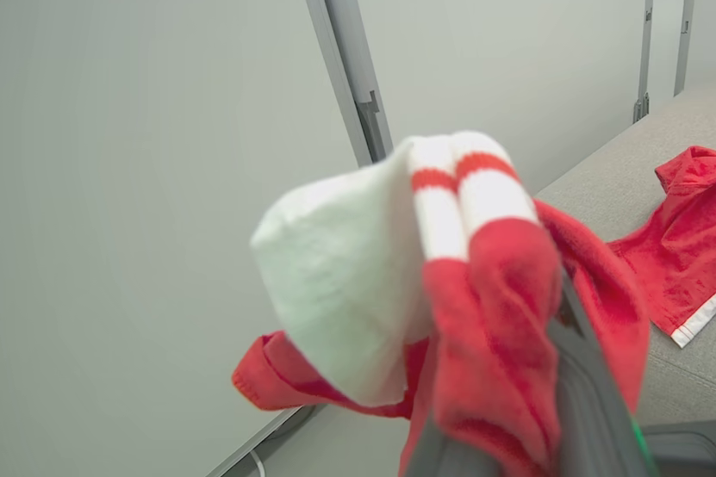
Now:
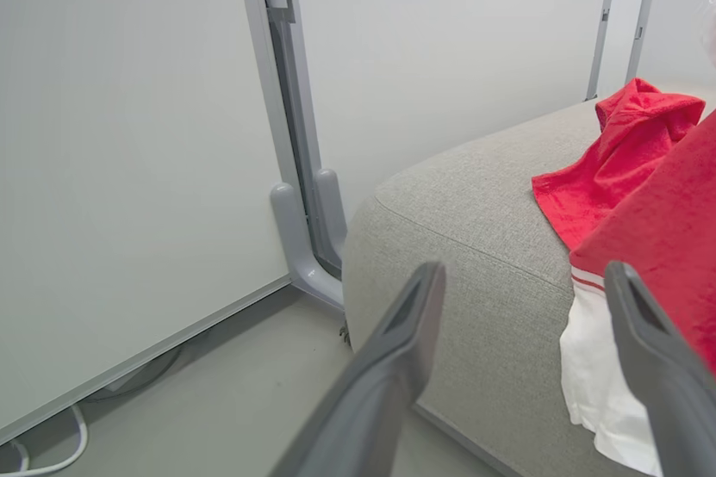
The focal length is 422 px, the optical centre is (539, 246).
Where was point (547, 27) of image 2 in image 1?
[592, 45]
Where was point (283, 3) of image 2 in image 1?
[367, 98]
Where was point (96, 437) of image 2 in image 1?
[271, 472]
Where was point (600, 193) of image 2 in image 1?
[668, 255]
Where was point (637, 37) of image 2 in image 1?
[682, 31]
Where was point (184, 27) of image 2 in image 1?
[298, 140]
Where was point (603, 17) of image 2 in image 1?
[646, 17]
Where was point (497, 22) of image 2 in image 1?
[545, 55]
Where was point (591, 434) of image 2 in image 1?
hidden
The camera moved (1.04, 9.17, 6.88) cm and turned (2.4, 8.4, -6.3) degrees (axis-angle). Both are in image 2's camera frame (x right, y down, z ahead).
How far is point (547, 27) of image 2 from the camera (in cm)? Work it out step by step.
Match in image 1: (592, 45)
Lens distortion: small
Without the rotation = (592, 45) rotated by (-2.4, -8.4, 6.3) degrees = (550, 72)
Parallax in y = 72 - 27 = 45 px
Pixels from centre = 72 - 246 = -174 px
Depth = (focal length * move down - pixels from centre * move ahead) / parallax = (422 * 9.17 - (-174) * 6.88) / 45 = (3869.74 - (-1197.12)) / 45 = 5066.86 / 45 = 112.6 cm
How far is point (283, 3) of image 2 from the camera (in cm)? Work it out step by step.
Match in image 1: (367, 98)
Lens distortion: too large to triangulate
Estimated depth: about 56.5 cm
